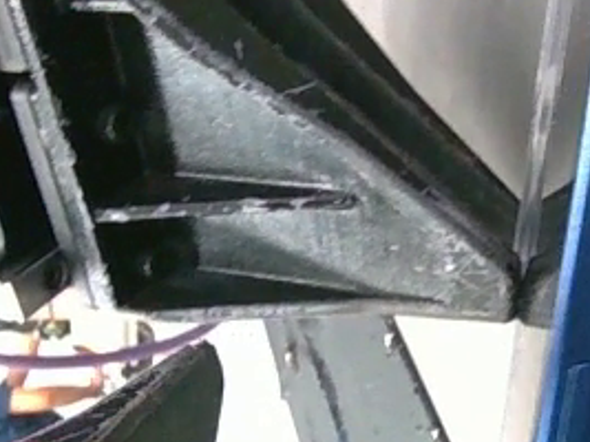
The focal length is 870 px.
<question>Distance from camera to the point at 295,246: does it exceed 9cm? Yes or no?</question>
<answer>Yes.</answer>
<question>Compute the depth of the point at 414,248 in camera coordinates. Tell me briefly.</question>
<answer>Approximately 15.5cm.</answer>
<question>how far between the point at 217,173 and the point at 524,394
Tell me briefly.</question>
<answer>~7.8cm</answer>
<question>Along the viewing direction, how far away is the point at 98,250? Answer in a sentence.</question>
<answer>The depth is 17.1cm.</answer>
